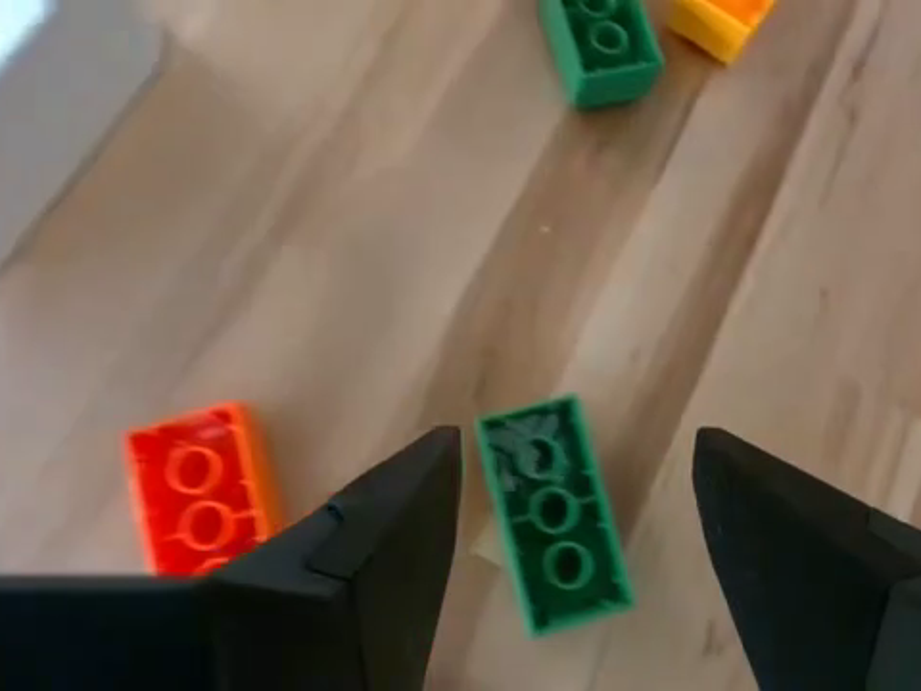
### What's the actual width across the green block seen at (x=551, y=509) in cm? Just the number.
3.3

### How far from the camera would you say the red block seen at (x=198, y=488) is in cm? Just the number.
17.6

### length the green block seen at (x=551, y=509) please
(Unit: cm) Just the number.
6.4

